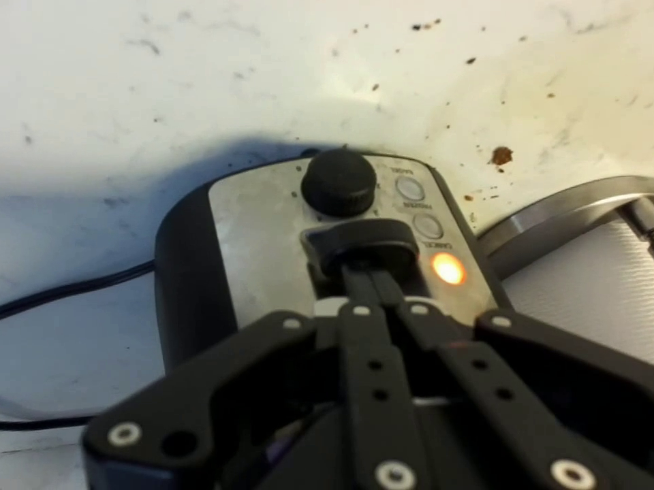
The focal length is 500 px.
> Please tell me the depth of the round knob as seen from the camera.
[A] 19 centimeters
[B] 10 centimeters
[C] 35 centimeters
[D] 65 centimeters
A
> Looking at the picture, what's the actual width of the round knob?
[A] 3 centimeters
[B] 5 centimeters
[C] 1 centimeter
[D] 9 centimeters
A
